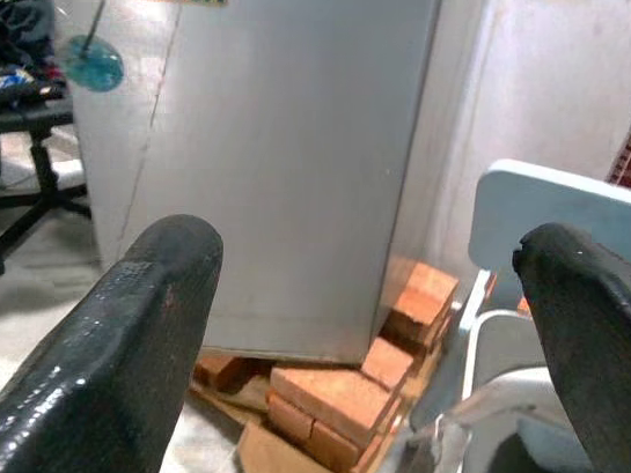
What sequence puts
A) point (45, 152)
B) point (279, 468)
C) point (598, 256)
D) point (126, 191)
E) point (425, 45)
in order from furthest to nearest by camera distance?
point (45, 152) → point (279, 468) → point (126, 191) → point (425, 45) → point (598, 256)

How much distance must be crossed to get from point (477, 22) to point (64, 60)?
0.67 metres

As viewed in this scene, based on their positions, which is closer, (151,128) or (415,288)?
(151,128)

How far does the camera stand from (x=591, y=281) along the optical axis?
74mm

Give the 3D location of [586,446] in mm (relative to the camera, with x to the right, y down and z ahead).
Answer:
(46, 35, 78)

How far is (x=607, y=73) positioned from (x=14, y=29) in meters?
1.29

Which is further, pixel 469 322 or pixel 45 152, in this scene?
pixel 45 152

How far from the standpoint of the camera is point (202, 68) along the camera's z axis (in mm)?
542

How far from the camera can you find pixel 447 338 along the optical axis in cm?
107.5

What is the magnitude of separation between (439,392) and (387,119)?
1.958ft

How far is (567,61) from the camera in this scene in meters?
0.82

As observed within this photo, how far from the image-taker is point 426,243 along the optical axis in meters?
1.12

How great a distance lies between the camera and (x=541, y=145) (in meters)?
0.90

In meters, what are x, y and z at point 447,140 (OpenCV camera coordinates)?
(0.257, -0.188, 0.893)

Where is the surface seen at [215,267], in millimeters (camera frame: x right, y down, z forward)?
(-21, 6, 98)

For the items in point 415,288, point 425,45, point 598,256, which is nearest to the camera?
point 598,256

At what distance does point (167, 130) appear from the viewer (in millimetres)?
594

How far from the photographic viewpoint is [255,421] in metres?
0.93

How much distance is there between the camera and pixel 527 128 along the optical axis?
2.954ft

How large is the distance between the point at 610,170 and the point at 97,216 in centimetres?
89.7

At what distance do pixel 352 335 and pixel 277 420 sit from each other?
9.48 inches

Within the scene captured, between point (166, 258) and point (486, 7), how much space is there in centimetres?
94.4

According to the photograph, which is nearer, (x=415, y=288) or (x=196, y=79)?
(x=196, y=79)
